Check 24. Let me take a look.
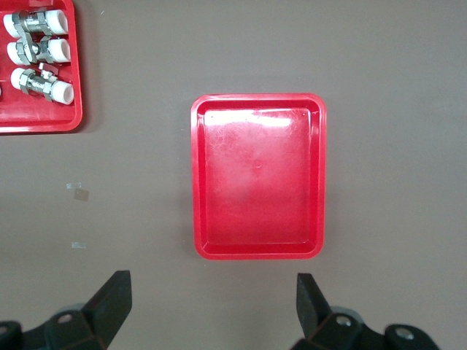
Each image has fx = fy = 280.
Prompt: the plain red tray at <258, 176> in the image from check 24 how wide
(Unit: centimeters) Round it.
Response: 26 centimetres.

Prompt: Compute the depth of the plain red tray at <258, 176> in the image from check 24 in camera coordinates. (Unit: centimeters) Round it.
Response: 59 centimetres.

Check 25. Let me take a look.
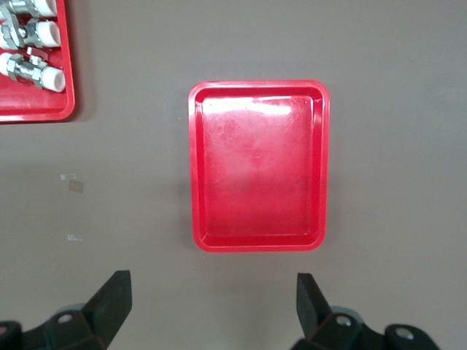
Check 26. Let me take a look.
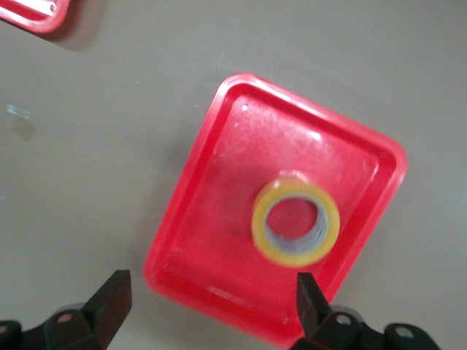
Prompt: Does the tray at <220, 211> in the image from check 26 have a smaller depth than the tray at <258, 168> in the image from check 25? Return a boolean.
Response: True

